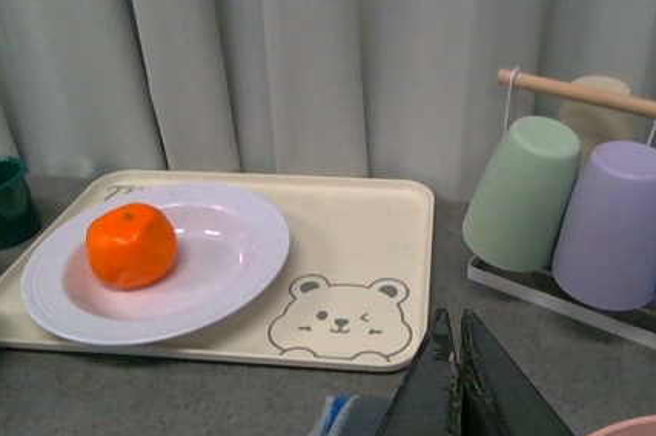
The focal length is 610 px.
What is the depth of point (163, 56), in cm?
60.6
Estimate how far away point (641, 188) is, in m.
0.399
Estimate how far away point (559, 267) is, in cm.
46.3
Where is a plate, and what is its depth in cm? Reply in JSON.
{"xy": [231, 232], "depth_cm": 60.9}
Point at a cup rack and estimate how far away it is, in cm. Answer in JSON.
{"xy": [641, 326], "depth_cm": 48.4}
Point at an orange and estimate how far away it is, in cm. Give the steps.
Location: (132, 247)
Endpoints: (90, 260), (174, 232)
Size in pixels = √((174 − 90)² + (260 − 232)²) = 89 px
Actual size ≈ 7.3 cm
Depth = focal length × actual size / size in pixels = 610 × 7.3 / 89 = 50.0 cm
